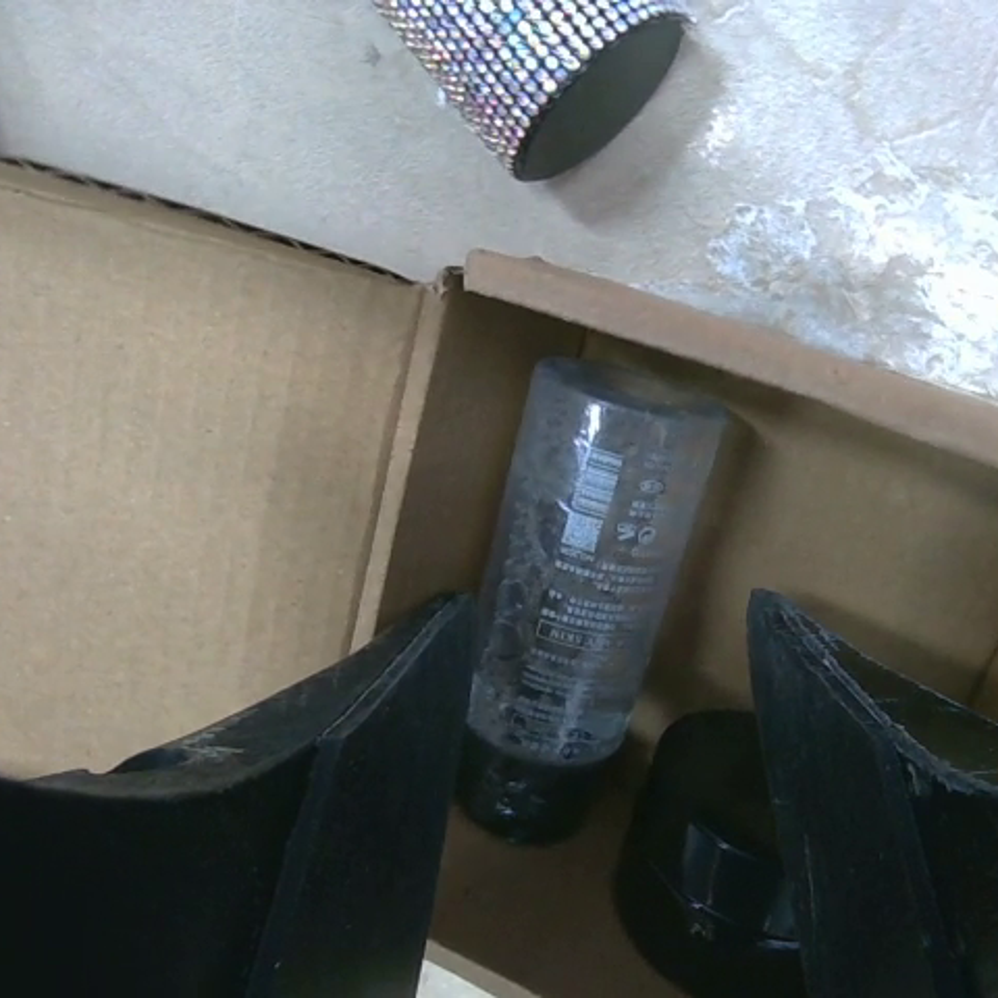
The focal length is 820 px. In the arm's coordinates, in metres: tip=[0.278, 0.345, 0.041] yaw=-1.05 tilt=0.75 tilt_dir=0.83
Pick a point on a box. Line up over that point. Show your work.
Box: pixel (410, 396)
Where the gripper would land: (605, 610)
Offset right in the image ≈ -0.018 m
Offset up in the image ≈ 0.039 m
Image right, in the arm's axes = (cos(yaw), sin(yaw)) = (cos(-1.05), sin(-1.05)) = (0.498, -0.867)
Image up, in the arm's axes = (-sin(yaw), cos(yaw)) = (0.867, 0.498)
Move = offset right × image right + offset up × image up = -0.018 × (0.498, -0.867) + 0.039 × (0.867, 0.498) = (0.025, 0.035) m
Goal = tip + move = (0.278, 0.345) + (0.025, 0.035) = (0.303, 0.380) m
Distance to move = √(0.025² + 0.035²) = 0.043 m
Lined up before moving (within 0.02 m)? 0.043 ≥ 0.02, so no
